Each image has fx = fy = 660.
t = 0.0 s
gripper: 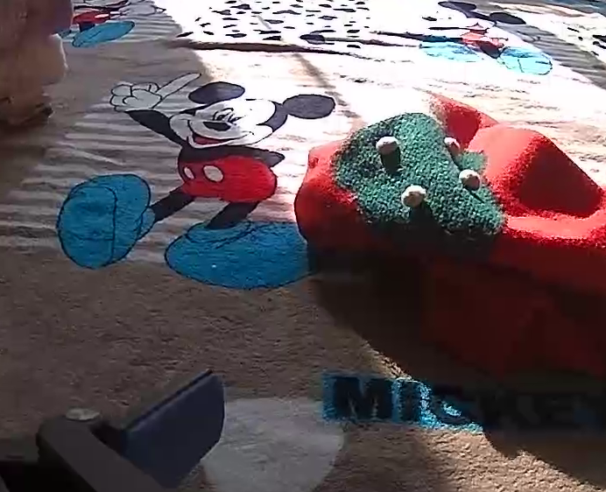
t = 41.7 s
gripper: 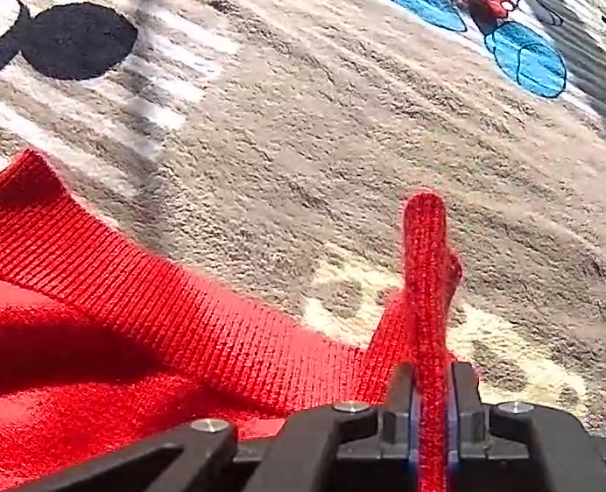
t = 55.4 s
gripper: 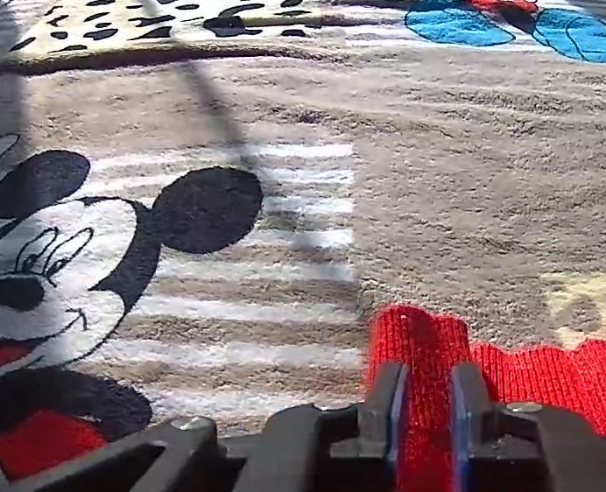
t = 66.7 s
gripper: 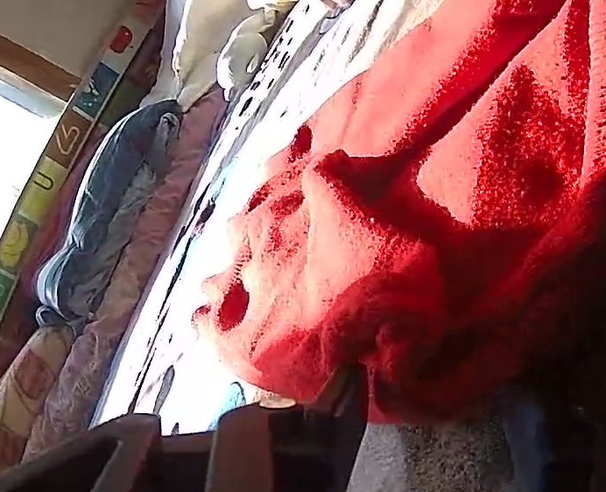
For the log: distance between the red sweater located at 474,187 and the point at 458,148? 0.6 inches
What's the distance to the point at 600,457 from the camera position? 3.1 inches
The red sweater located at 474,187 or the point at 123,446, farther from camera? the red sweater located at 474,187
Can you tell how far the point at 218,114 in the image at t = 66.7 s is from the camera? 57.0 inches
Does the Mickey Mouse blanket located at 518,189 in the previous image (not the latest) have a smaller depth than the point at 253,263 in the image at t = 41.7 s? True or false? false
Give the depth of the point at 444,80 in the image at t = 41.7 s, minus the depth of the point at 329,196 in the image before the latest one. 3.6 inches
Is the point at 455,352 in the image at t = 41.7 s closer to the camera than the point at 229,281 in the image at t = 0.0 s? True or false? true
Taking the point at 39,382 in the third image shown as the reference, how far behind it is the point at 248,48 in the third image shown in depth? 8.5 inches
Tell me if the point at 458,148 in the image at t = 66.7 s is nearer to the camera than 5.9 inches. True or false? false
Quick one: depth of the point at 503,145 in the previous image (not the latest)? 13.6 inches
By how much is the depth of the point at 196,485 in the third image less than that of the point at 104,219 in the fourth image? 53.0 inches
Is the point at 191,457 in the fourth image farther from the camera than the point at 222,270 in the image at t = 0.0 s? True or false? false
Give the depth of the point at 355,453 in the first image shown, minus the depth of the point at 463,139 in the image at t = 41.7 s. -2.4 inches
